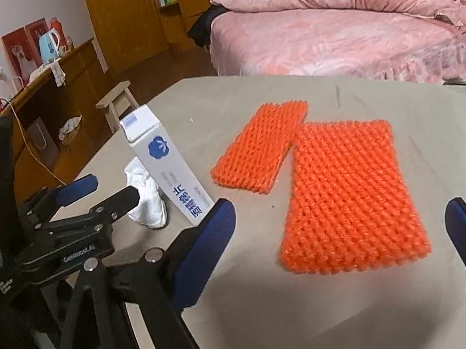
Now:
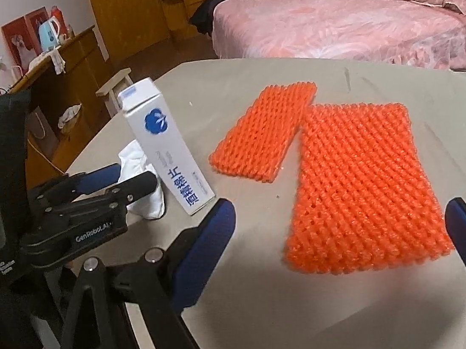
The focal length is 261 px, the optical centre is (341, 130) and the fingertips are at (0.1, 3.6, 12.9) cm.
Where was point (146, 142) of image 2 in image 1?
[151, 166]
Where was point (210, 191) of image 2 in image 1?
[211, 202]
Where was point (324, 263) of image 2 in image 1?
[313, 263]
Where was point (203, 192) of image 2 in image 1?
[205, 204]
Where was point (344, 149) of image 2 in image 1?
[332, 162]
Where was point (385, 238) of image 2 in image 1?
[366, 241]
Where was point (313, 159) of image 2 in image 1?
[304, 172]
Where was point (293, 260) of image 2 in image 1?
[286, 261]
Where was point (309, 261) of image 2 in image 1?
[300, 262]
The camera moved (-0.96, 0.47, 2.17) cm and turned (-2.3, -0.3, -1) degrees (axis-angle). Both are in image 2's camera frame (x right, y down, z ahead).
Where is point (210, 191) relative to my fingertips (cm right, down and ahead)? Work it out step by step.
Match in image 1: (211, 202)
Lens distortion: too large to triangulate
Depth by eye: about 19.4 cm
Right of the camera: about -10.9 cm
Down from the camera: about 5.1 cm
Offset = (right, down, depth) - fingertips = (-10.9, 5.1, 19.4) - (0.1, 3.6, 12.9) = (-11.0, 1.5, 6.5) cm
Between the fingers? no
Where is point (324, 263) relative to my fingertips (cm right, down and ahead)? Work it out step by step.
Match in image 1: (313, 263)
Lens distortion: too large to triangulate
Depth by eye: about 14.0 cm
Right of the camera: about -1.0 cm
Down from the camera: about 7.9 cm
Offset = (right, down, depth) - fingertips = (-1.0, 7.9, 14.0) - (0.1, 3.6, 12.9) = (-1.1, 4.3, 1.1) cm
Between the fingers? no
